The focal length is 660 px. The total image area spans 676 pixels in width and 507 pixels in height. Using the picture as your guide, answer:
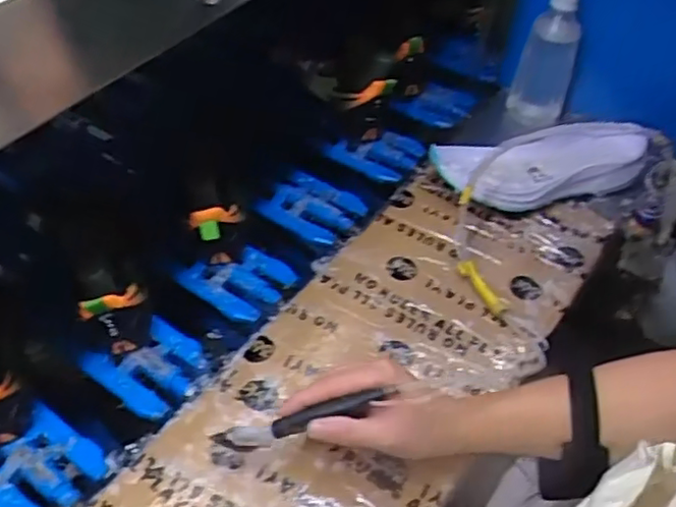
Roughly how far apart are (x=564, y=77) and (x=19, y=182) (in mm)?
705

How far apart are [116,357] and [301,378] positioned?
0.671 feet

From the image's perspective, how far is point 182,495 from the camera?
21.94 inches

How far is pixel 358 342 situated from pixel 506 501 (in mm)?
214

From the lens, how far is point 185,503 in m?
0.554

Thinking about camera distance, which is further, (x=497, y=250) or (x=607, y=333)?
(x=607, y=333)

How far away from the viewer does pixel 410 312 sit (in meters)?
0.693

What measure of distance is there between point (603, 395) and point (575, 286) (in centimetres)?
20.8

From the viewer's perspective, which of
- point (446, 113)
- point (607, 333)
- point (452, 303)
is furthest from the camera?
point (446, 113)

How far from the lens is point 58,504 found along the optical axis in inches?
23.13

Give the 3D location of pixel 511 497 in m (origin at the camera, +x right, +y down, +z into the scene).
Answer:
(0.173, 0.243, 0.661)

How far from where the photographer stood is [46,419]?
646 mm

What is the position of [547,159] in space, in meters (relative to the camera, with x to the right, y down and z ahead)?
(0.256, -0.115, 0.811)

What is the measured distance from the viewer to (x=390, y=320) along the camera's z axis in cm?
68.8

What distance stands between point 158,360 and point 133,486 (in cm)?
14.8

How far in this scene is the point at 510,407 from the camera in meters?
0.537

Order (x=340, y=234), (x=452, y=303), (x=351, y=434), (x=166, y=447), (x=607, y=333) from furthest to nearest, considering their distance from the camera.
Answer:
(x=607, y=333), (x=340, y=234), (x=452, y=303), (x=166, y=447), (x=351, y=434)

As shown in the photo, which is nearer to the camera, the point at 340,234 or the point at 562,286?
the point at 562,286

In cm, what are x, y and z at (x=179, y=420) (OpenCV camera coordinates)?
(-14.3, 15.2, 60.1)

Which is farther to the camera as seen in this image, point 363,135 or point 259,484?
point 363,135

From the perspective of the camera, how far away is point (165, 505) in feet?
1.813

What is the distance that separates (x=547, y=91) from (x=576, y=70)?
4.7cm

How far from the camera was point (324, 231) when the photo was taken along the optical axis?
2.696 ft
